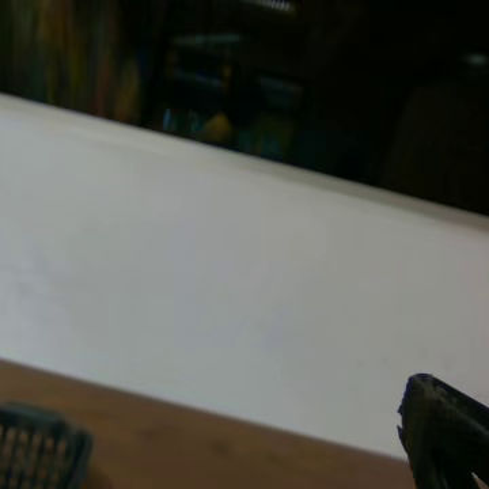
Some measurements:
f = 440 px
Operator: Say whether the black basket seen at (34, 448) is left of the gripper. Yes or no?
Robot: Yes.
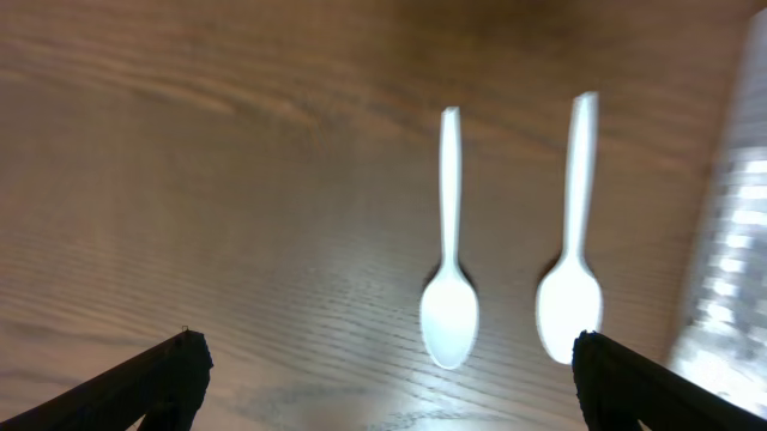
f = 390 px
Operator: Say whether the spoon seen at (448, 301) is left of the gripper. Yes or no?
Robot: No.
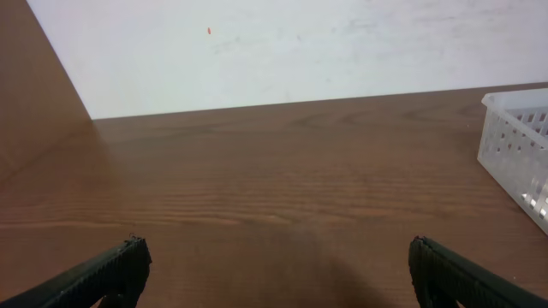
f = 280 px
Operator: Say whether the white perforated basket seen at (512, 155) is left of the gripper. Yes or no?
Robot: No.
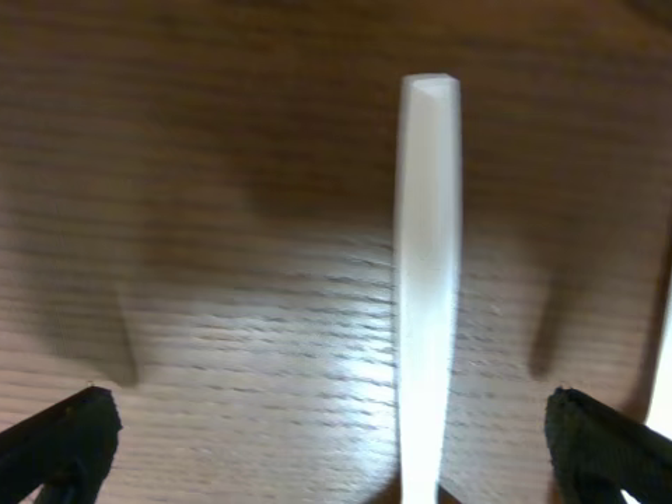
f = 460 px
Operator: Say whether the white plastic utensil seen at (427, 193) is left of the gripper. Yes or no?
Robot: No.
